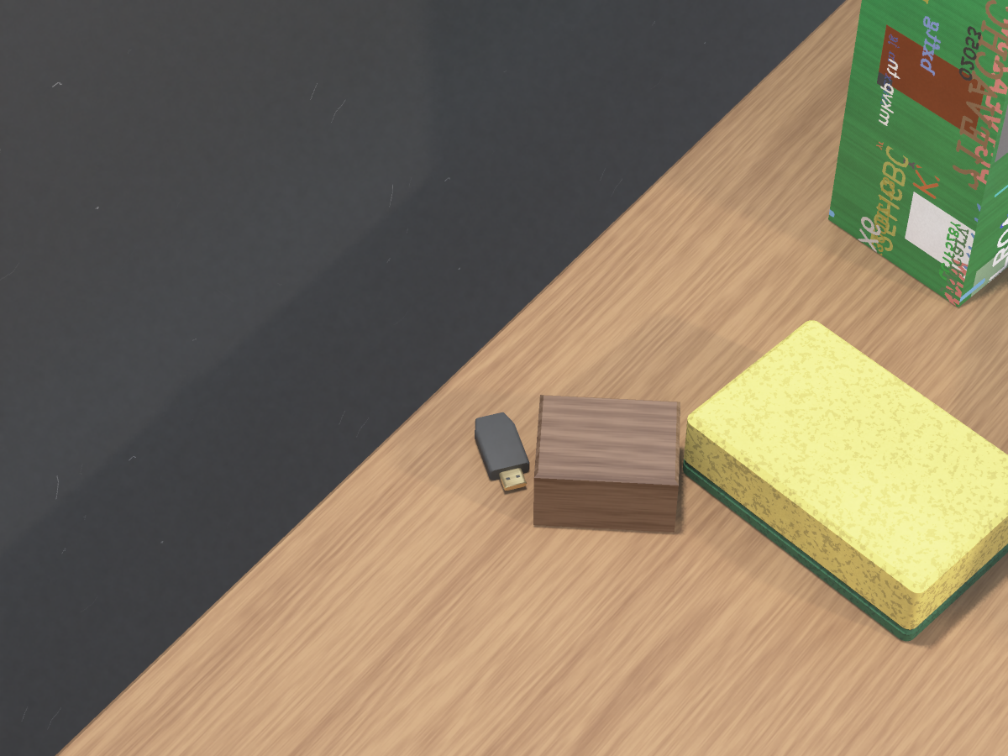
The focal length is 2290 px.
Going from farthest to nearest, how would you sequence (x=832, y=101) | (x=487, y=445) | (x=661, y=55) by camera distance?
1. (x=661, y=55)
2. (x=832, y=101)
3. (x=487, y=445)

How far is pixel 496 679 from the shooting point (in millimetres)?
751

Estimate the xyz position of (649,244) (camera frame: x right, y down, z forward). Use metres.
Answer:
(0.056, -0.051, 0.879)

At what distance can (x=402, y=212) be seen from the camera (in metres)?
0.98

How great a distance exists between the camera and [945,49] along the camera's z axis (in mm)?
784

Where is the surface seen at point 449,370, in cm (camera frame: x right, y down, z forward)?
(-2.6, -0.3, 109.0)

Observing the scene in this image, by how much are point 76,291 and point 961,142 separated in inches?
12.48

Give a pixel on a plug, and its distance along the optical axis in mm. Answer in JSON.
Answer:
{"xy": [501, 450], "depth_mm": 805}

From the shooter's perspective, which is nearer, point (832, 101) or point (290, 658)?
point (290, 658)

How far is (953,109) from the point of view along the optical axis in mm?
798

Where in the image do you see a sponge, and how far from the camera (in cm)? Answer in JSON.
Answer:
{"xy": [854, 477], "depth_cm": 76.6}

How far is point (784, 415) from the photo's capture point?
0.78 meters

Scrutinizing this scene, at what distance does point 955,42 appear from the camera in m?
0.78

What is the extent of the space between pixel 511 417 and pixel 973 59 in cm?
20.4

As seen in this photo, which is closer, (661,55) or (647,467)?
(647,467)

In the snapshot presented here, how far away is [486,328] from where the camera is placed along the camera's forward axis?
3.609 ft

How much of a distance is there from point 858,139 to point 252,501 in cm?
31.6

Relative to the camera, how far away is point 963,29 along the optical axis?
2.534 feet

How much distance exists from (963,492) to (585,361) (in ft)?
0.50
